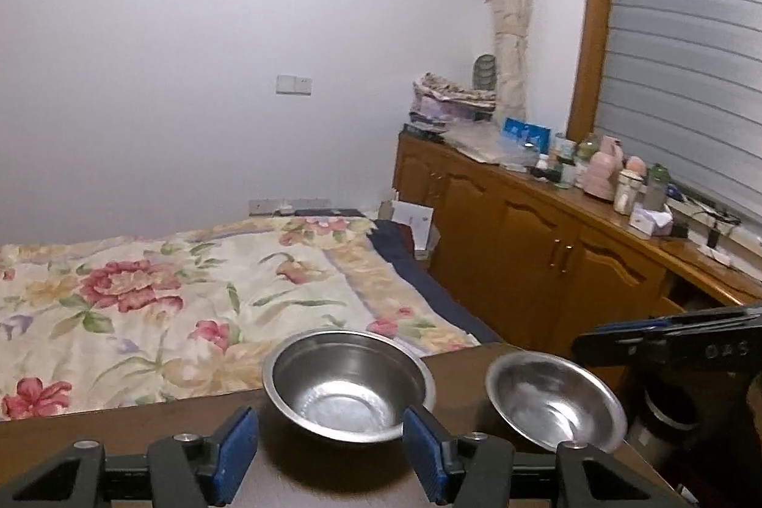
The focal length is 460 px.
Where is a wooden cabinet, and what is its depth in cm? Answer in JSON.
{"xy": [544, 248], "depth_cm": 144.5}
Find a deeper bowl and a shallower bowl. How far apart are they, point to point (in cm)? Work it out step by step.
Deeper bowl: pixel (349, 394), depth ≈ 38.1 cm
Shallower bowl: pixel (557, 403), depth ≈ 39.1 cm
Difference in the image plane ≈ 19.9 cm
Depth difference = 39.1 − 38.1 = 1.0 cm
Distance = √(difference in the image plane² + depth difference²) = √(19.9² + 1.0²) = 19.9 cm
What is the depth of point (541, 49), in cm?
171.0
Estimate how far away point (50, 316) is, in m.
0.862
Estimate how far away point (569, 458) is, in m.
0.087
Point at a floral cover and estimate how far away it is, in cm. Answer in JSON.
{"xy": [148, 303], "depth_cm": 96.0}
